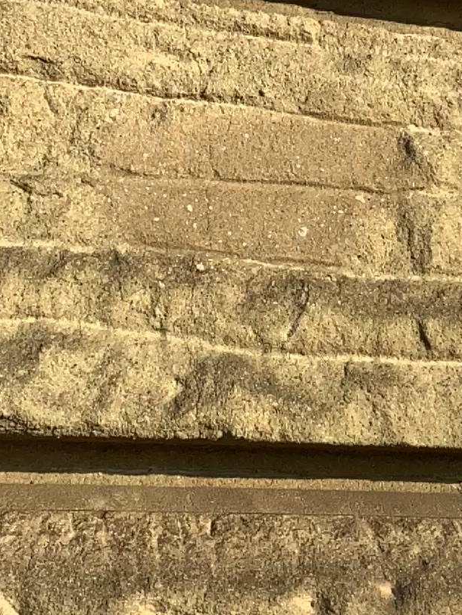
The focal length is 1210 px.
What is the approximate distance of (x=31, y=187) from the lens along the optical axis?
1098 millimetres

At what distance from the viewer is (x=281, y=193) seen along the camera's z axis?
117cm

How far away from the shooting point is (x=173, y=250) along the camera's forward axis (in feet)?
3.68

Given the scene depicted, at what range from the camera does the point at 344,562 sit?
1.09 metres

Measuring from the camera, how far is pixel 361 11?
1.31m

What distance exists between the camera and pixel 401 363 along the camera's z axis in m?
1.15

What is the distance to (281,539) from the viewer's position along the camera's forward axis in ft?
3.59

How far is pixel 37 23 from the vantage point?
3.76 feet

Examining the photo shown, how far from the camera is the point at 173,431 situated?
108 centimetres
